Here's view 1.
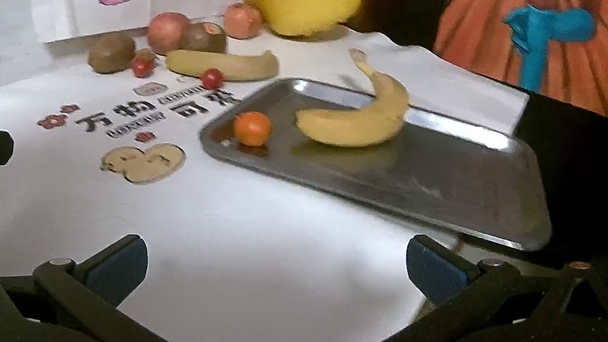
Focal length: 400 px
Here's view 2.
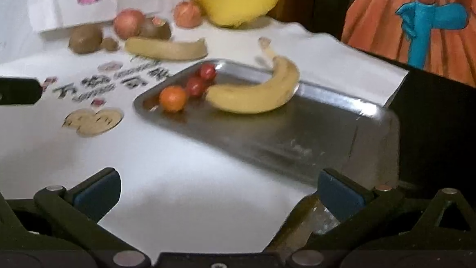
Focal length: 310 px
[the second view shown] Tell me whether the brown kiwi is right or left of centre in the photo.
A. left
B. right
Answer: A
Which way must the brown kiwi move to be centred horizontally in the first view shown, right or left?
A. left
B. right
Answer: B
